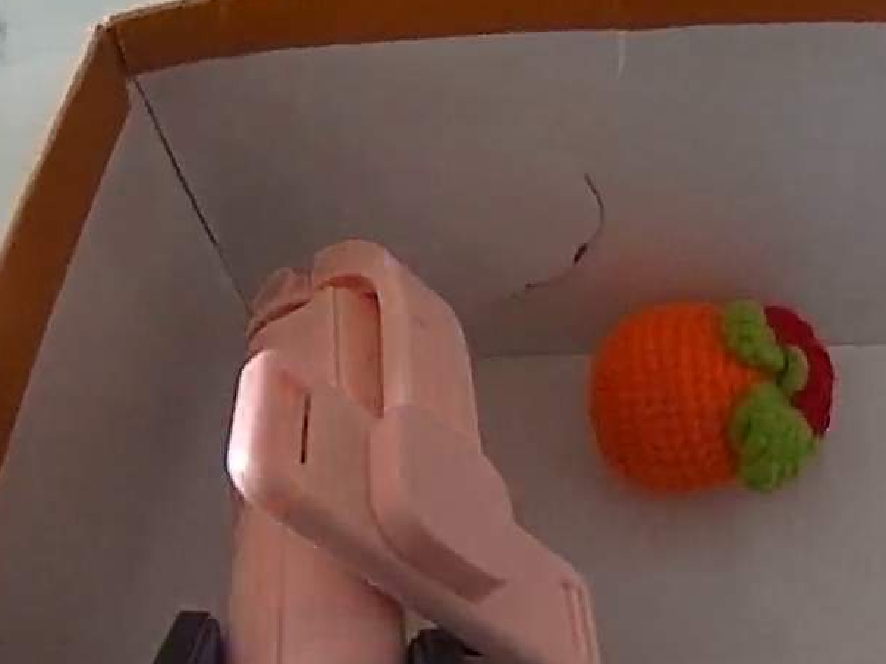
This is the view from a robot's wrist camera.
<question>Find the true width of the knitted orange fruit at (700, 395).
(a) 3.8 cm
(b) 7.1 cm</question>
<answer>(a)</answer>
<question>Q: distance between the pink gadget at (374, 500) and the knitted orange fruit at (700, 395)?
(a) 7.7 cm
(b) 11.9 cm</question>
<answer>(b)</answer>
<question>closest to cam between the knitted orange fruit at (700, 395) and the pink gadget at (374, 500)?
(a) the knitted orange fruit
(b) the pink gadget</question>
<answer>(b)</answer>
